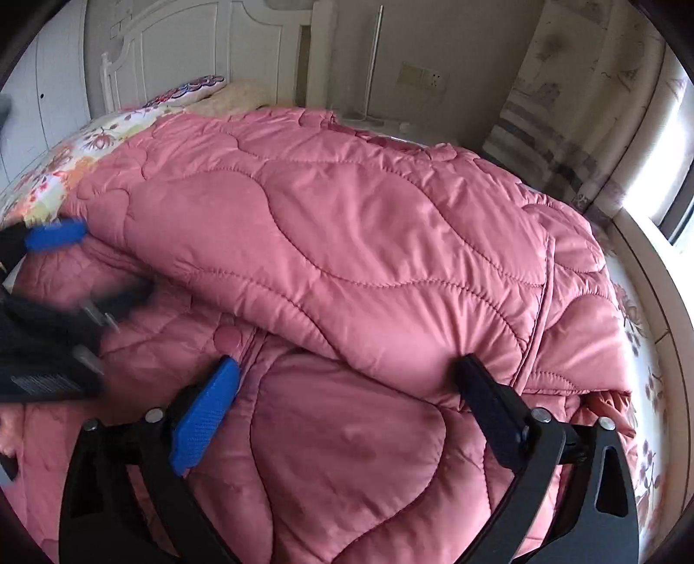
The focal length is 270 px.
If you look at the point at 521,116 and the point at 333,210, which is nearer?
the point at 333,210

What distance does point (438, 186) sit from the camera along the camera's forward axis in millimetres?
143

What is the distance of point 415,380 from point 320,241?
0.228 ft

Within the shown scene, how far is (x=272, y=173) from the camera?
13.0 cm

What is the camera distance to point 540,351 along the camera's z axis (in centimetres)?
11.0

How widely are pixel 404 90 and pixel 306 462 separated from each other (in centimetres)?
109.9

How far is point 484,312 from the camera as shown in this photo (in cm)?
10.8

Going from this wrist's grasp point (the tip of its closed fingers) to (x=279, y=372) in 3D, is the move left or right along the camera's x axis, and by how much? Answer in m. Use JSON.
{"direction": "left", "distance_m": 0.030}

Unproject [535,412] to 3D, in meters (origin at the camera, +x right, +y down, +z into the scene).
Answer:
(0.060, 0.041, 0.063)

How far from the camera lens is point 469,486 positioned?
0.245 ft

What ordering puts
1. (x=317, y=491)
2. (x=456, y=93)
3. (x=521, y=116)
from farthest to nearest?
(x=456, y=93)
(x=521, y=116)
(x=317, y=491)

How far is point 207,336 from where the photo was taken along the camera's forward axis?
0.107 meters

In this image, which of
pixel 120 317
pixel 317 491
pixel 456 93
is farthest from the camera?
pixel 456 93

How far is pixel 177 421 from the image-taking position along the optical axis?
0.060 meters

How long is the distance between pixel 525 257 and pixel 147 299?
20.8cm

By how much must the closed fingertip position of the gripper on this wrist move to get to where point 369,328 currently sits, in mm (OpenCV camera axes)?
(7, -20, -28)

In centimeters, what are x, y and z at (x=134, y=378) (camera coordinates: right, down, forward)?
(-9.7, 4.1, 8.6)

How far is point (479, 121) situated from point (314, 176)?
1031 mm

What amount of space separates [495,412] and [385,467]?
0.044 m

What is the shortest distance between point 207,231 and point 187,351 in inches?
2.15

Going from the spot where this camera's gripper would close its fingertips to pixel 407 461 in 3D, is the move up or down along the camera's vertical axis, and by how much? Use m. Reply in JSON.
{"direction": "down", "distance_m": 0.029}

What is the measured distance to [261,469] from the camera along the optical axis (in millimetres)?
77

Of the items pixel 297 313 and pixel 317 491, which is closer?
pixel 317 491

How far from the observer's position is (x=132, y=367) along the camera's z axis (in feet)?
0.291

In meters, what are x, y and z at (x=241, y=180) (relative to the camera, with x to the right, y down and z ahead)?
(-0.058, -0.057, 0.126)

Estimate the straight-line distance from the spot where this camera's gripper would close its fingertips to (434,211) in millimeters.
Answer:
87
